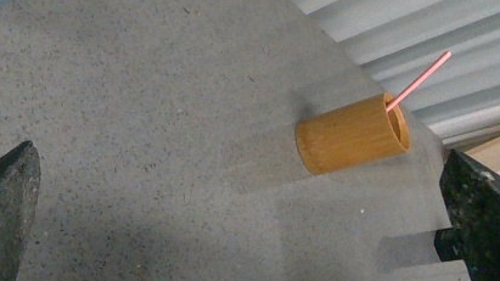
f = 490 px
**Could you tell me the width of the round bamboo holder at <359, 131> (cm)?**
7.3cm

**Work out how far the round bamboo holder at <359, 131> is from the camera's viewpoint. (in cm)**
60.2cm

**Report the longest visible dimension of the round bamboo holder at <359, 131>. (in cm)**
14.3cm

